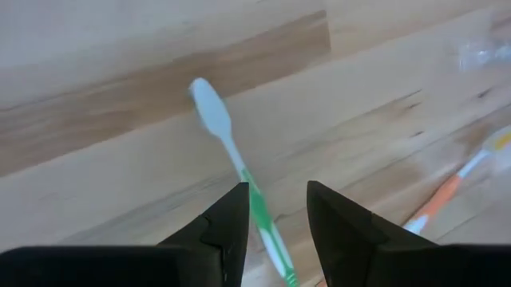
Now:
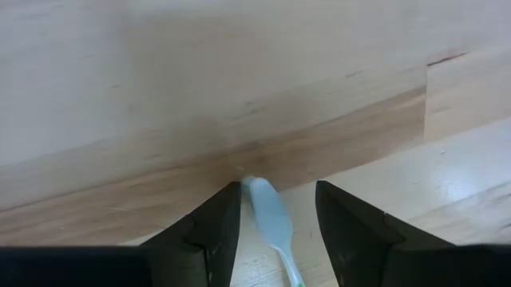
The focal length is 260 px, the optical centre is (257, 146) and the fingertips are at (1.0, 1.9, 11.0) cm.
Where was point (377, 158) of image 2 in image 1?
[297, 70]
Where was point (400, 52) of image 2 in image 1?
out of view
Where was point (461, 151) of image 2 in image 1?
[364, 67]
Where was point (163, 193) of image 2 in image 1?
[124, 100]
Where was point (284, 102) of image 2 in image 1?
[214, 23]
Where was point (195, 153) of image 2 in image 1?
[148, 65]
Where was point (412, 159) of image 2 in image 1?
[326, 74]
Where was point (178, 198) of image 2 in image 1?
[138, 104]
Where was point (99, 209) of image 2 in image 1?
[75, 113]
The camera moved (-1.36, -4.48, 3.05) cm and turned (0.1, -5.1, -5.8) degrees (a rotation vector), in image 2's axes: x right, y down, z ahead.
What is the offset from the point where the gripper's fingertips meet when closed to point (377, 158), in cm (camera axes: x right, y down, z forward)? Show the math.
Match in image 1: (297, 70)
Lens distortion: small
Without the rotation = (297, 70) rotated by (-0.1, 5.1, 5.8) degrees = (329, 75)
Parallax in y = 75 - 158 = -83 px
Pixels from centre = 75 - 146 = -71 px
Depth = (focal length * move down - pixels from centre * move ahead) / parallax = (260 * (-4.48) - (-71) * 3.05) / (-83) = (-1164.8 - (-216.55)) / (-83) = -948.25 / (-83) = 11.4 cm
Right of the camera = (x - centre x) * depth / focal length = (377 - 257) * 11.4 / 260 = 5.3 cm
Down from the camera = (y - centre y) * depth / focal length = (158 - 146) * 11.4 / 260 = 0.5 cm
Offset = (right, down, depth) - fingertips = (5.3, 0.5, 11.4) - (1.0, 1.9, 11.0) = (4.3, -1.4, 0.4) cm
Is that point where the fingertips would close? maybe
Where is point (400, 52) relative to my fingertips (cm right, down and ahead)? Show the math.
Match in image 1: out of view, so can't triangulate
Depth by eye: about 9.9 cm
Right of the camera = (x - centre x) * depth / focal length = (400 - 257) * 9.9 / 260 = 5.4 cm
Down from the camera = (y - centre y) * depth / focal length = (52 - 146) * 9.9 / 260 = -3.6 cm
Offset = (right, down, depth) - fingertips = (5.4, -3.6, 9.9) - (1.0, 1.9, 11.0) = (4.4, -5.5, -1.1) cm
Is that point where the fingertips would close? no
